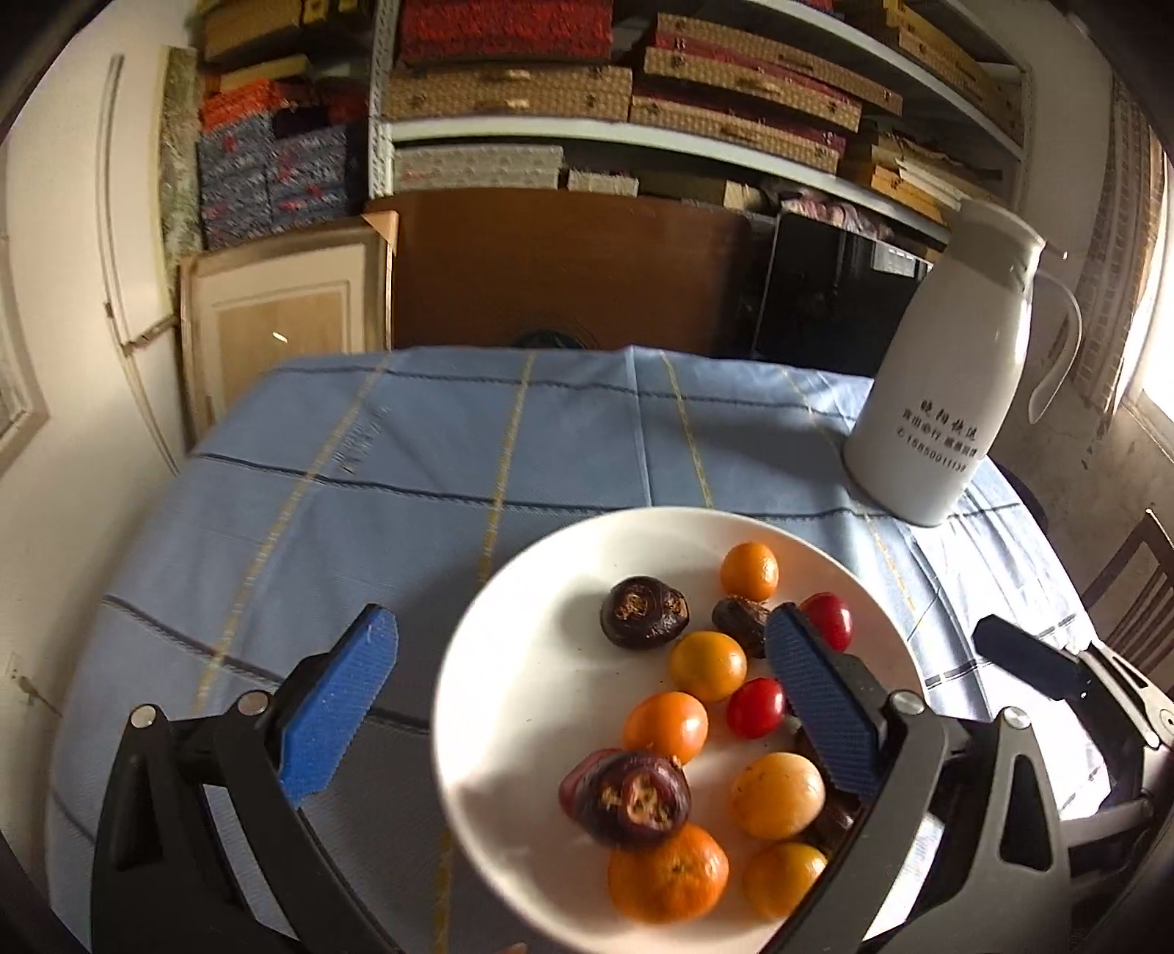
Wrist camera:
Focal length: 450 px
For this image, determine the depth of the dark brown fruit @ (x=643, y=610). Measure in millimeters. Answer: 225
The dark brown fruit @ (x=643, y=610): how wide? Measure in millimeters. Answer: 47
